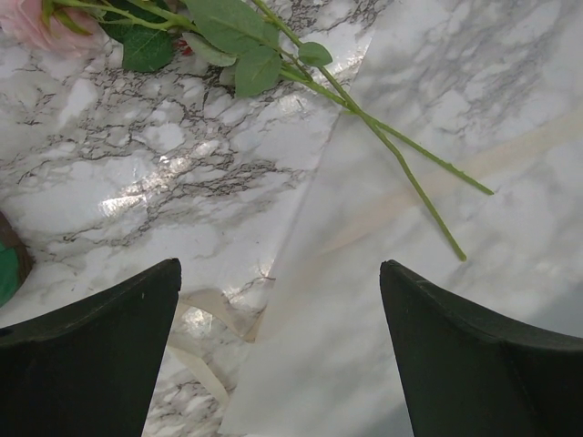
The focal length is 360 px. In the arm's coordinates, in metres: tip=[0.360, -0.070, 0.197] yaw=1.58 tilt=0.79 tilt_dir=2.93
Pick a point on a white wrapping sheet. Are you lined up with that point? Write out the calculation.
White wrapping sheet: pixel (478, 77)
Spot straight below the gripper: (244, 222)
Error right in the image ≈ 0.231 m
Error up in the image ≈ 0.138 m
Image right, in the arm's axes = (cos(yaw), sin(yaw)) = (cos(1.58), sin(1.58)) = (-0.009, 1.000)
Image up, in the arm's axes = (-sin(yaw), cos(yaw)) = (-1.000, -0.009)
Move = error right × image right + error up × image up = 0.231 × (-0.009, 1.000) + 0.138 × (-1.000, -0.009) = (-0.140, 0.230) m
New position = tip + move = (0.360, -0.070) + (-0.140, 0.230) = (0.220, 0.160) m
Length of the move = √((-0.140)² + 0.230²) = 0.269 m
Lined up (within 0.02 m)? 0.269 ≥ 0.02, so no
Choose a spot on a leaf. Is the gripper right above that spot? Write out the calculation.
Leaf: pixel (260, 64)
Spot straight below the gripper: (244, 222)
Error right in the image ≈ 0.010 m
Error up in the image ≈ 0.124 m
Image right, in the arm's axes = (cos(yaw), sin(yaw)) = (cos(1.58), sin(1.58)) = (-0.009, 1.000)
Image up, in the arm's axes = (-sin(yaw), cos(yaw)) = (-1.000, -0.009)
Move = error right × image right + error up × image up = 0.010 × (-0.009, 1.000) + 0.124 × (-1.000, -0.009) = (-0.124, 0.009) m
New position = tip + move = (0.360, -0.070) + (-0.124, 0.009) = (0.236, -0.061) m
Length of the move = √((-0.124)² + 0.009²) = 0.124 m
Lined up (within 0.02 m)? 0.124 ≥ 0.02, so no
